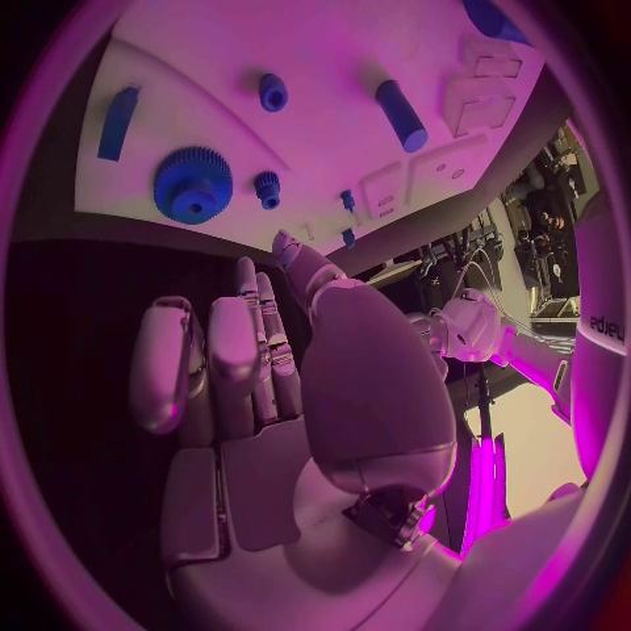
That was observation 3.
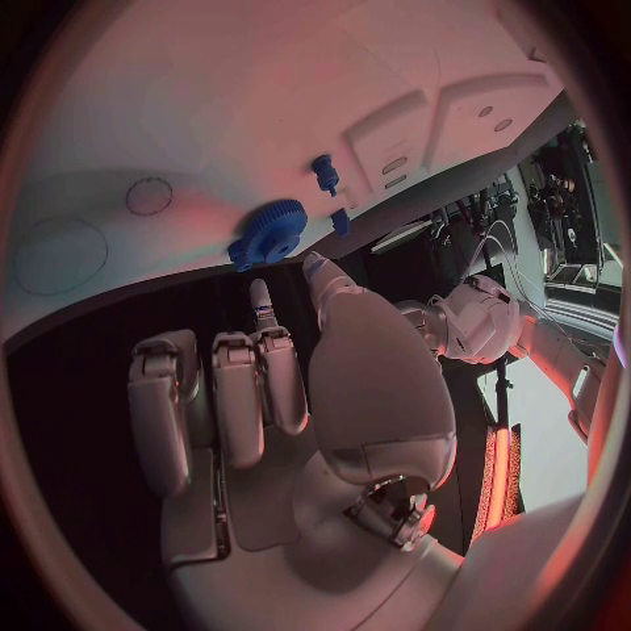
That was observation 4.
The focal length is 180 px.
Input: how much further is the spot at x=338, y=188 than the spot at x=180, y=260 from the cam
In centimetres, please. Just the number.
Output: 2.1
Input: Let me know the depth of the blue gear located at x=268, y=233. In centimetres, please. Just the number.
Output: 13.5
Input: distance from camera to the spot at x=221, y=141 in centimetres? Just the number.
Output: 5.5
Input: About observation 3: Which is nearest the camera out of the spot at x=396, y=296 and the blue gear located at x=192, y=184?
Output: blue gear located at x=192, y=184
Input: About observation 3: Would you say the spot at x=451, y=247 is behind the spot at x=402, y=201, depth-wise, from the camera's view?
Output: yes
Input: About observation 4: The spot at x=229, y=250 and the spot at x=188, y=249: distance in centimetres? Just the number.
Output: 4.3
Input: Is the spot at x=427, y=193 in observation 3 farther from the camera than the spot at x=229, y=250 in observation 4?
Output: yes
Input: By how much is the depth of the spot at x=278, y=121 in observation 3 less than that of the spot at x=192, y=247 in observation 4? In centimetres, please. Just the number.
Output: 3.0
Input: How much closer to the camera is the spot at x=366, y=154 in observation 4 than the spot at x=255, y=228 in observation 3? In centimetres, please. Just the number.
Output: 10.5
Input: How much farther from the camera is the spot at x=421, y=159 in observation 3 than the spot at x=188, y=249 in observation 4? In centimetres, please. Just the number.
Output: 3.2
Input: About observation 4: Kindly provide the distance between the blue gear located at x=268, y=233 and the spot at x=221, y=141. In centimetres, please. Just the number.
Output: 8.0
